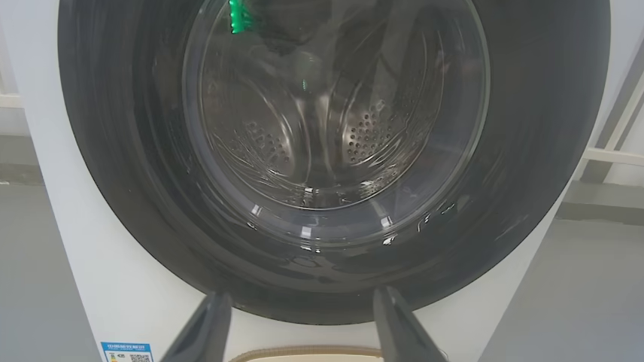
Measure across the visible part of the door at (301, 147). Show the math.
True size ~ 45.6 cm
Opposite edges: (79, 147), (584, 147)
Apparent size = 584 - 79 = 505 px
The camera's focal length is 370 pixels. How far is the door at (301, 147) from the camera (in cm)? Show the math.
Depth = focal length * true size / apparent size = 370 * 45.6 / 505 = 33.4 cm
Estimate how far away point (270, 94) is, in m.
0.39
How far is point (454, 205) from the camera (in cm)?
39.6
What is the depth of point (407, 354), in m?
0.08
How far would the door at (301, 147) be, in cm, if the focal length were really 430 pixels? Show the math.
Depth = focal length * true size / apparent size = 430 * 45.6 / 505 = 38.8 cm
